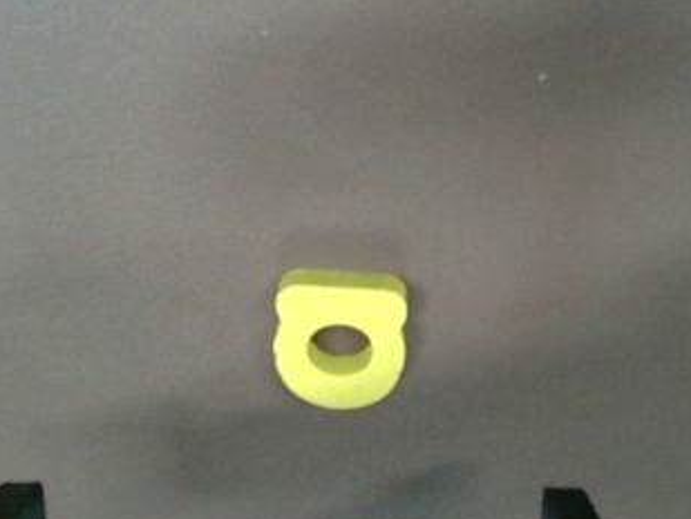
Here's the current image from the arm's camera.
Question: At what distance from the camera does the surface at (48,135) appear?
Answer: 6.2in

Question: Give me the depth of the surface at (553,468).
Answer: 7.0in

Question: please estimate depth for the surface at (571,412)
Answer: 6.8in

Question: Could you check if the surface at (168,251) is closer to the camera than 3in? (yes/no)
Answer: no

